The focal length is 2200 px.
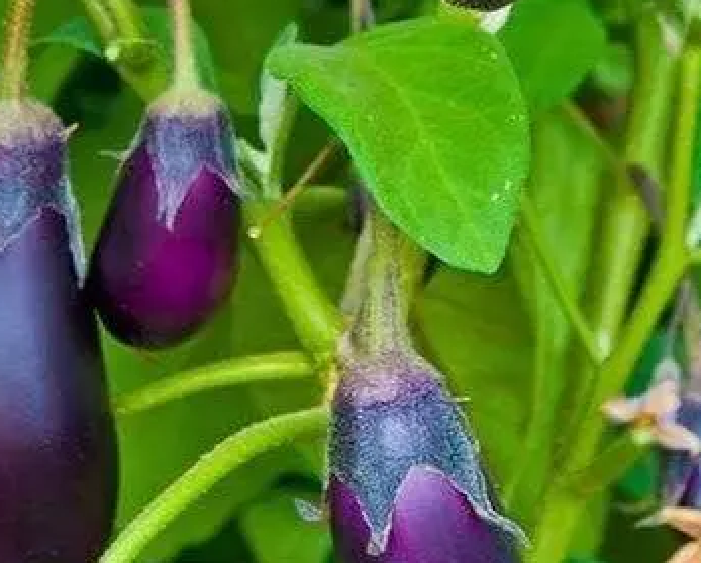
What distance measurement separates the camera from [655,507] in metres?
0.50

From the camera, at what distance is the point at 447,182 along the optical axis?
14.0 inches

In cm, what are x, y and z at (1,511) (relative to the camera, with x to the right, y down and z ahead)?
(-6, 4, 38)

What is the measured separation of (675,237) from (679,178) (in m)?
0.01

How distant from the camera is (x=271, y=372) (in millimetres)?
411

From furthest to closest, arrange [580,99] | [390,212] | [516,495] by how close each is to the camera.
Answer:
[580,99] > [516,495] > [390,212]

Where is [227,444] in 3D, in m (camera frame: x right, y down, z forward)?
(-0.02, 0.03, 0.39)

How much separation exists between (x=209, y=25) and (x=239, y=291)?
0.28 ft

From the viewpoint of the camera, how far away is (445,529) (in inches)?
14.0

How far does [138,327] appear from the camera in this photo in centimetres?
39

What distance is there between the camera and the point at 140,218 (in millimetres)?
385

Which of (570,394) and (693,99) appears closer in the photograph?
(693,99)

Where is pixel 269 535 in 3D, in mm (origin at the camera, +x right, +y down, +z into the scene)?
(-21, 68, 589)

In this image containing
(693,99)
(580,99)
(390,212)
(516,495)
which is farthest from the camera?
(580,99)

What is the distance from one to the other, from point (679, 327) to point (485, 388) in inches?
2.5

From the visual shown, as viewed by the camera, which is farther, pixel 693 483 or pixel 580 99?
pixel 580 99

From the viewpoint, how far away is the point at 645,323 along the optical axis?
0.44 m

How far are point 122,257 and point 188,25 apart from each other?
0.04m

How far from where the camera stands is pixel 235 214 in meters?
0.39

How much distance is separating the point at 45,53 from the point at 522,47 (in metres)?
0.12

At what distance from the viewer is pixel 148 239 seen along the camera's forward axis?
38cm

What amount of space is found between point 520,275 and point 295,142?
81 millimetres

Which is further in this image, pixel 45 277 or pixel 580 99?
pixel 580 99
